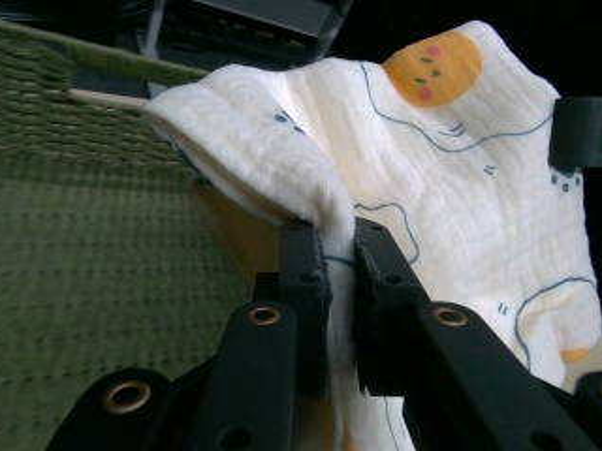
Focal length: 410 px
Compute the depth of the point at (66, 391) in camera coordinates. Measure in inches. A rough figure will do. Just the number. 10
From the camera's point of view, is the point at (465, 337) more than 5 inches away? no
Estimate how far from the lens the point at (461, 367) is. Measure in inches. A rough figure will do. Just the number. 2
What distance separates the point at (403, 314) from the camera (inches)? A rough figure will do. Just the number. 3
the depth at the point at (79, 380) (inches)? A rough figure will do. Just the number. 10
What's the camera's distance to the point at (420, 68) (inches)? A rough figure will do. Just the number. 6
What's the straight distance from the point at (461, 367) over to the point at (79, 380) (inches)? A rough figure will do. Just the number. 11
